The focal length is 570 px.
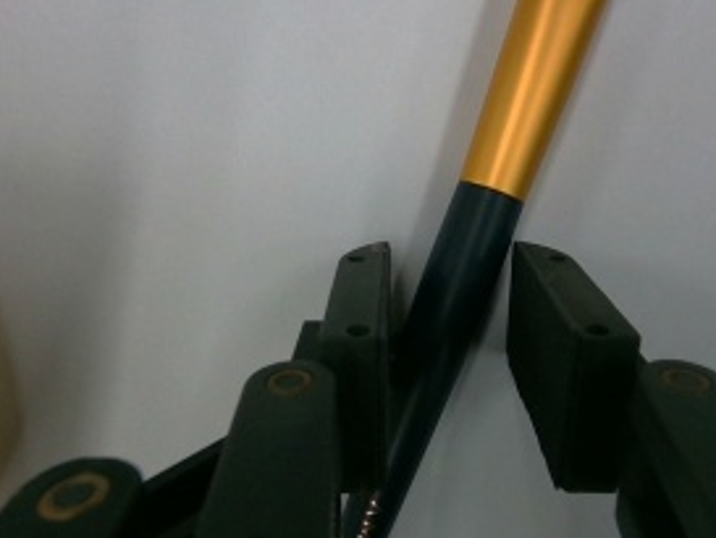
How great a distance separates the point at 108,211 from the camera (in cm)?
11.7

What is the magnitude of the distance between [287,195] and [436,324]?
41 millimetres

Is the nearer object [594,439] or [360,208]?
[594,439]

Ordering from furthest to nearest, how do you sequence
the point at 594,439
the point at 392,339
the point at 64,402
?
the point at 64,402 → the point at 392,339 → the point at 594,439

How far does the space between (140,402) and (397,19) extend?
9.2cm

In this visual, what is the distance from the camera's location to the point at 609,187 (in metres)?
0.107

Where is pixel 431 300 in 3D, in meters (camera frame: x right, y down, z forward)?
(0.012, 0.005, 0.093)

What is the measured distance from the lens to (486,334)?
0.101m

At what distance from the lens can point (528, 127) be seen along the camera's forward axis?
0.088 metres

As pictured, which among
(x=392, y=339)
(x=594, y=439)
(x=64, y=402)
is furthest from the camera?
(x=64, y=402)

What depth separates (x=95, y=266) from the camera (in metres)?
0.118

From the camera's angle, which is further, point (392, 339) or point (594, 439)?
point (392, 339)

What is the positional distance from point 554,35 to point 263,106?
56mm

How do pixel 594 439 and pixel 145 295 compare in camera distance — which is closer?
pixel 594 439

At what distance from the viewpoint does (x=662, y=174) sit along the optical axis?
10.5 cm

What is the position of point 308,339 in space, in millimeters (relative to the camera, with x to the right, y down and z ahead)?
(-7, 11, 87)

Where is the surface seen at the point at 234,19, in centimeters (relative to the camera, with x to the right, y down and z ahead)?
(-2.4, -4.9, 11.2)

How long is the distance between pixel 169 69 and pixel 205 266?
3.9 cm

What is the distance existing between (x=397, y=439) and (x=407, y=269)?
3.2cm

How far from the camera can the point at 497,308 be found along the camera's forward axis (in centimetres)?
9.7

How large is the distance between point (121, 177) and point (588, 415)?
0.096 metres

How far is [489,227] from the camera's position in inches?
3.54

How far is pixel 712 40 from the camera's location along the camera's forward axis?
0.103 meters
